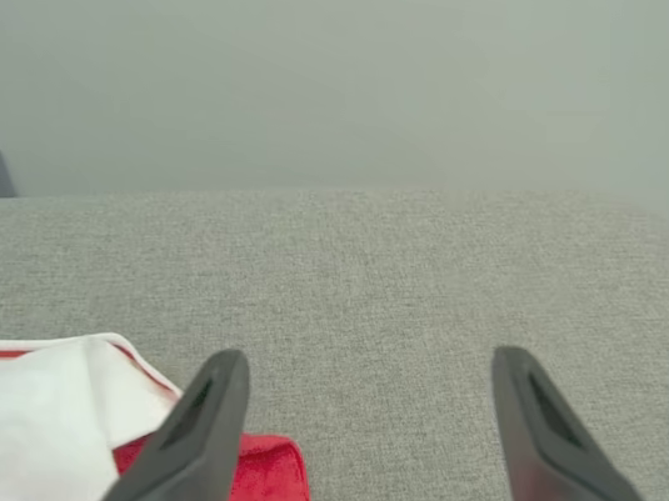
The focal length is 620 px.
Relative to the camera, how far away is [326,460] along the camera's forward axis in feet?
0.715

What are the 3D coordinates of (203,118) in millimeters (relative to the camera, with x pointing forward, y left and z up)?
(630, 129, 130)

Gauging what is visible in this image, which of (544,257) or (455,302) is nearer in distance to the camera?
(455,302)

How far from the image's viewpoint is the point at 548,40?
2.092 feet

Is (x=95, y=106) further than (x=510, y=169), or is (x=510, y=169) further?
(x=510, y=169)

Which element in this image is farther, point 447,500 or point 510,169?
point 510,169

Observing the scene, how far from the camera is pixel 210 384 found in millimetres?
96

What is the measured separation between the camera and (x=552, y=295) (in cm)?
30.5

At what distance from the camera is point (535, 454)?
0.081 meters

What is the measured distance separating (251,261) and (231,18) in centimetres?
34.4

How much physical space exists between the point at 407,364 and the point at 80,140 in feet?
1.599

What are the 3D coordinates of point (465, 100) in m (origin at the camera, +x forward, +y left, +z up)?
(0.665, -0.139, 0.157)

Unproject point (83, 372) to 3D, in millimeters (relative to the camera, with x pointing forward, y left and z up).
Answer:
(185, 76, -37)

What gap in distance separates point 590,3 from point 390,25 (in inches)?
7.89

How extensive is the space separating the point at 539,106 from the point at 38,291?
569 millimetres

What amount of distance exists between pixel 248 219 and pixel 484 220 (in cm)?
13.6

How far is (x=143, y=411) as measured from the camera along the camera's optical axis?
0.182 metres

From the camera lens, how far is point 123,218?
336 mm

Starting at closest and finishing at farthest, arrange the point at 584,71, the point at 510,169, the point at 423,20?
the point at 423,20 < the point at 584,71 < the point at 510,169

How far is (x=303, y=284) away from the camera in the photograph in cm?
29.4

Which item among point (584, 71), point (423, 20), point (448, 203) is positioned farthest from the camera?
point (584, 71)

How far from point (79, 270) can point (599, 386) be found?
0.242m

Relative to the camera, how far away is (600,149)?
2.411ft
